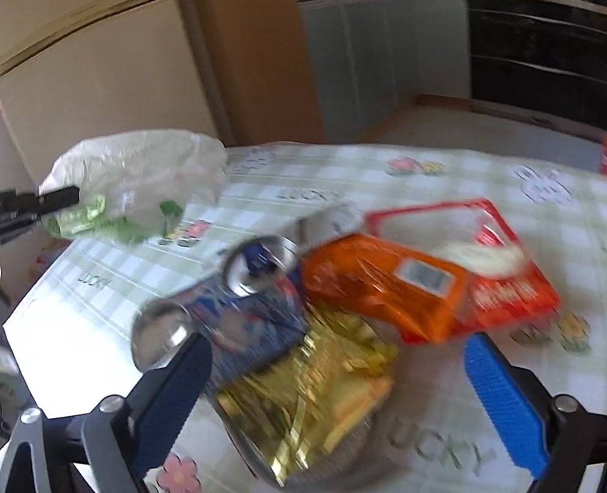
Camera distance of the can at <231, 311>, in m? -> In camera coordinates, the can at <231, 311> has a depth of 0.188 metres.
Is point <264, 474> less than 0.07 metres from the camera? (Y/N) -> N
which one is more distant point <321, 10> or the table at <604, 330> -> Of the two, point <321, 10> and the table at <604, 330>, the farther is point <321, 10>.
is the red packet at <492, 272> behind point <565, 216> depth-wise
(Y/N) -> N
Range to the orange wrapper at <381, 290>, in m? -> In this image, the depth of the orange wrapper at <381, 290> is roughly 0.213 metres.
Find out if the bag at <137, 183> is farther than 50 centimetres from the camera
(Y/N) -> N
